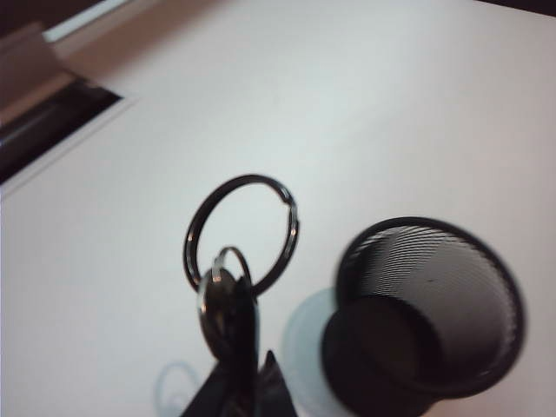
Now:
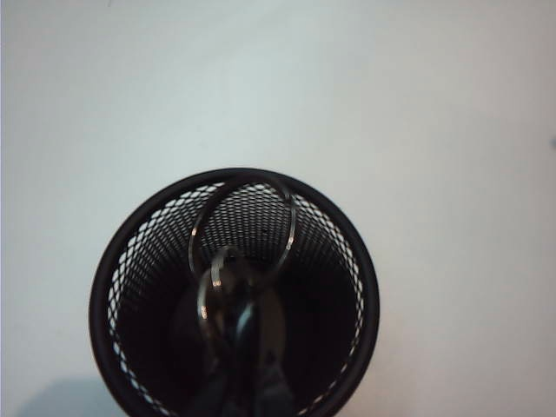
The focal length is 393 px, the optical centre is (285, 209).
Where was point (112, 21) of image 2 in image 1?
[274, 119]
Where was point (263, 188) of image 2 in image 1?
[432, 234]
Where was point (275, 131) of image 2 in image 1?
[400, 203]
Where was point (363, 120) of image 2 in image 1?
[471, 199]
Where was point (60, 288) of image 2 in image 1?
hidden
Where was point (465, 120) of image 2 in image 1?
out of view
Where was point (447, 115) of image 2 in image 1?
[542, 200]
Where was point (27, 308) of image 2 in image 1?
hidden
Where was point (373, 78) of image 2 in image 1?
[477, 168]
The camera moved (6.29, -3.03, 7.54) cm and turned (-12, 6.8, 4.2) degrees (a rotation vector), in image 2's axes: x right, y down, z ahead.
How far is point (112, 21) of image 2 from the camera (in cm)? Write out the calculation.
Match in image 1: (274, 119)
Lens distortion: small
Without the rotation = (274, 119) rotated by (12, -6.8, -4.2) degrees = (214, 28)
Parallax in x = 214 - 112 = 102 px
Pixels from centre = 214 - 285 = -71 px
Depth = (focal length × move right - pixels from centre × move ahead) / parallax = (393 × 6.29 - (-71) × 7.54) / 102 = (2471.97 - (-535.34)) / 102 = 3007.31 / 102 = 29.5 cm
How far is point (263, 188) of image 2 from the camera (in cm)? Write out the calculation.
Match in image 1: (432, 234)
Lens distortion: small
Without the rotation = (432, 234) rotated by (12, -6.8, -4.2) degrees = (380, 143)
Parallax in x = 380 - 263 = 117 px
Pixels from centre = 380 - 285 = 95 px
Depth = (focal length × move right - pixels from centre × move ahead) / parallax = (393 × 6.29 - 95 × 7.54) / 117 = (2471.97 - 716.3) / 117 = 1755.67 / 117 = 15.0 cm
